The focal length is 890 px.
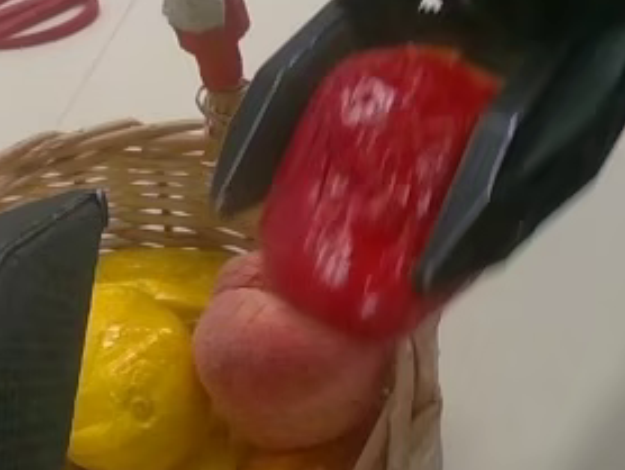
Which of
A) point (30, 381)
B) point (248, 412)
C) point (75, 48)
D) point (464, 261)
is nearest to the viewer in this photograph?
point (30, 381)

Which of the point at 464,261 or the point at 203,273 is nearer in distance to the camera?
the point at 464,261

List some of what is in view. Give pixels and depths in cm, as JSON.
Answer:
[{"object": "yellow lemon", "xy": [124, 374], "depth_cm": 25.1}]

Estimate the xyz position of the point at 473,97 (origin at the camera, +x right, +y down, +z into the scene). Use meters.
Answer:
(0.028, -0.024, 0.152)

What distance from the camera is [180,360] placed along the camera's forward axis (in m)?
0.26

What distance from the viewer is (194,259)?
32.7 centimetres

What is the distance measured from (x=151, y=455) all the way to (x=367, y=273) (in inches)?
5.30

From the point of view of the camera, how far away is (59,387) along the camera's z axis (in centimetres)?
8.6

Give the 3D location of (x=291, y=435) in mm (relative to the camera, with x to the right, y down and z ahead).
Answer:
(-6, 53, 242)

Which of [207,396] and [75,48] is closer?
[207,396]

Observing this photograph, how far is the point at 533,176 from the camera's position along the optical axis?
0.14 meters

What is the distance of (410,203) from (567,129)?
3.1 cm

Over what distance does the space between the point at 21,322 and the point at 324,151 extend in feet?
0.29

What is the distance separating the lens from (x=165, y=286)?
303mm

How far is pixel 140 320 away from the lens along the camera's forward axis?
264 millimetres

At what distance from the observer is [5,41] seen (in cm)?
61.1

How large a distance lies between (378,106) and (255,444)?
0.444ft

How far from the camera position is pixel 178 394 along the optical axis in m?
0.26
